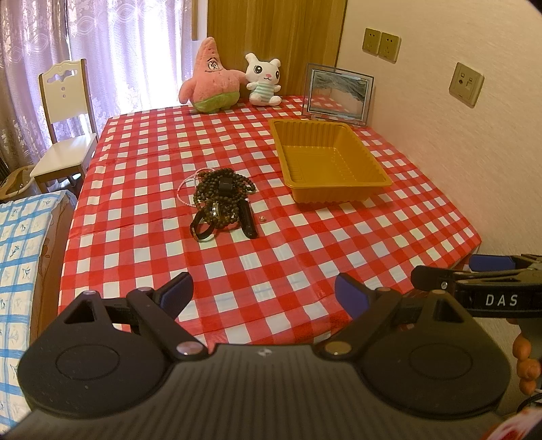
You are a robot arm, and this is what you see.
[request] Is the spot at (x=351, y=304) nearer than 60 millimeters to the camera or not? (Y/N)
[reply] N
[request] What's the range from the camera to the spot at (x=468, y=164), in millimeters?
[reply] about 450 millimeters
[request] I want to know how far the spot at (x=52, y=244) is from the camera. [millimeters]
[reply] about 710 millimeters
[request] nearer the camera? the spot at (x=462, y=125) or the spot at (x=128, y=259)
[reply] the spot at (x=128, y=259)
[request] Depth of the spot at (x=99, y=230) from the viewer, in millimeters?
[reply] about 385 millimeters
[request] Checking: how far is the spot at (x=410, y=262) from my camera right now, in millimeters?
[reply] about 386 millimeters
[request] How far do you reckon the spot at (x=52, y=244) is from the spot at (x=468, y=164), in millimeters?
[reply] about 1348 millimeters
